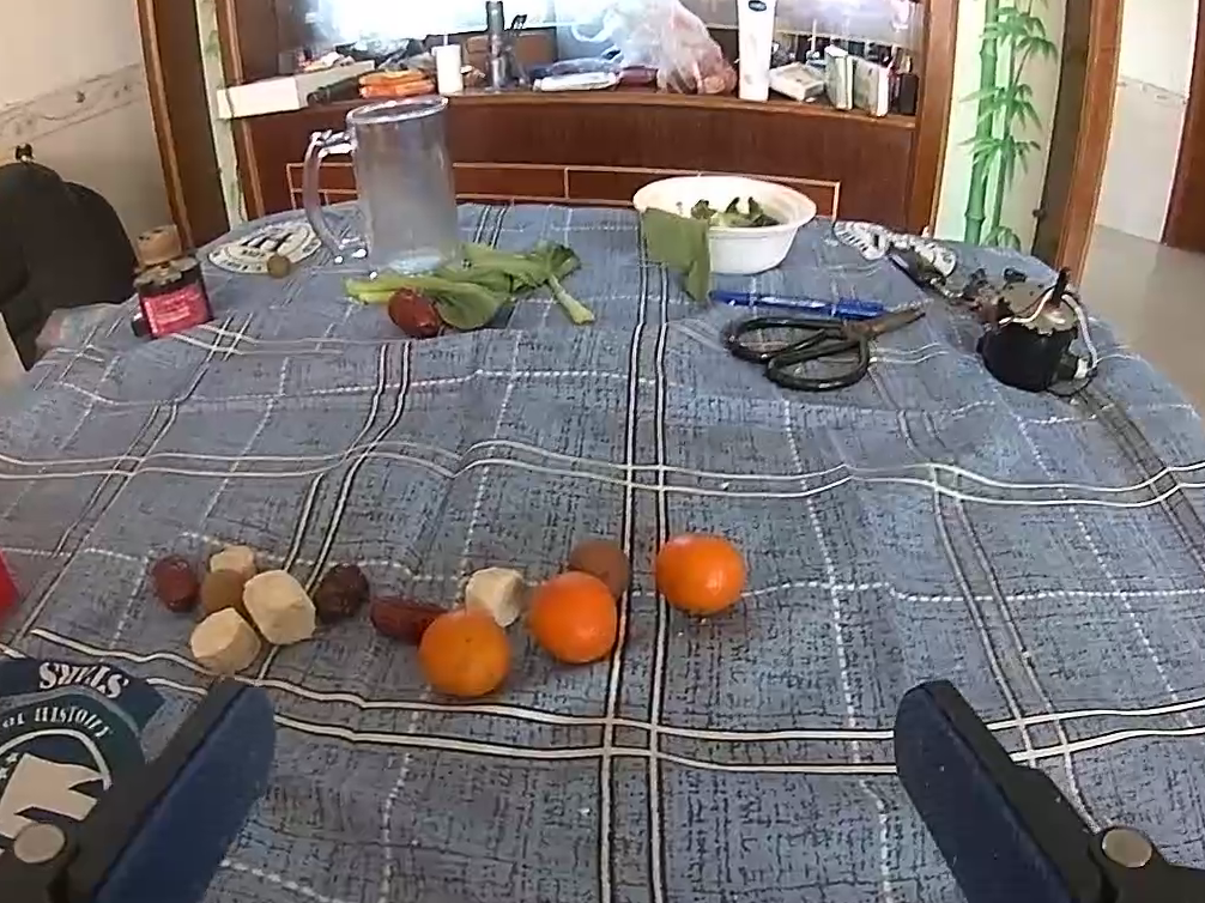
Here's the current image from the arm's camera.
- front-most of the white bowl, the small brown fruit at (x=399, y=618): small brown fruit
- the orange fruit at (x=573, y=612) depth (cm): 26.1
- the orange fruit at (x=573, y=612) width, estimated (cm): 3.2
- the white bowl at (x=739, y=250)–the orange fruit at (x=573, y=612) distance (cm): 38.4
